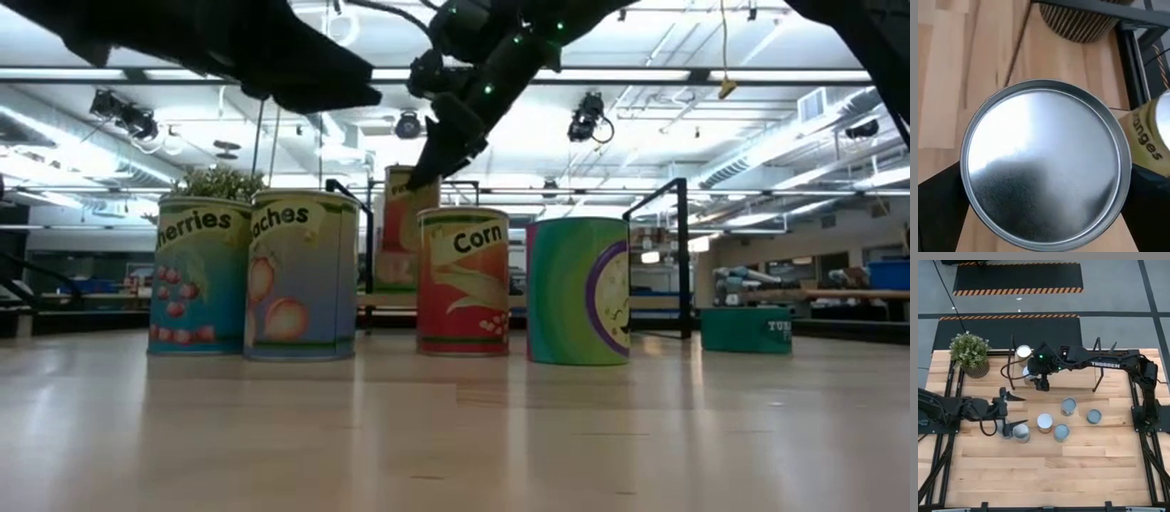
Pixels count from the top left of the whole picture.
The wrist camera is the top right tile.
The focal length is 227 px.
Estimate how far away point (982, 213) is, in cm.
9.2
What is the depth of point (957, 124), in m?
0.279
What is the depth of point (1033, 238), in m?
0.094
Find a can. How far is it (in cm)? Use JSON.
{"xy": [1045, 164], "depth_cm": 10.5}
